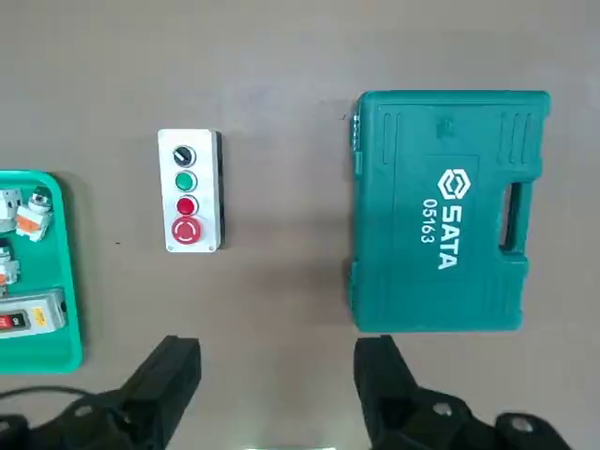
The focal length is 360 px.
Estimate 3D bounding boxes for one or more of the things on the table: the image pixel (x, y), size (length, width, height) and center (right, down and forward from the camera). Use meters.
green plastic tool case: [443, 180]; [0.334, 0.256, 0.074]; [0.203, -0.016, 0.534] m

